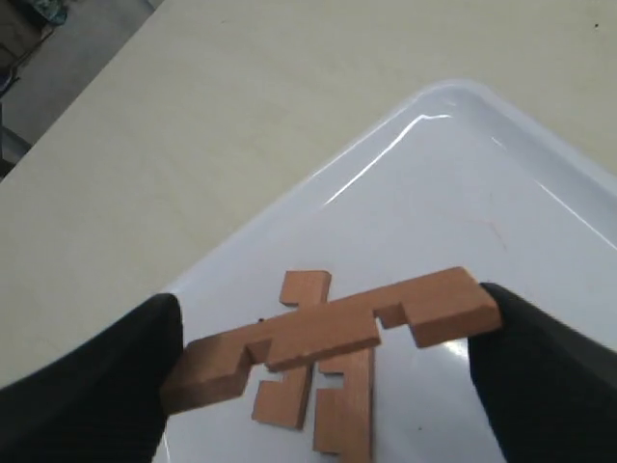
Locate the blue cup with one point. I can't find the blue cup in this picture.
what depth is the spot at pixel (190, 353) at
Tell me briefly. Around 4.5 inches.
How far into the scene is the tray near (415, 395), counting from the camera? Answer in a sentence. Its depth is about 7.9 inches.
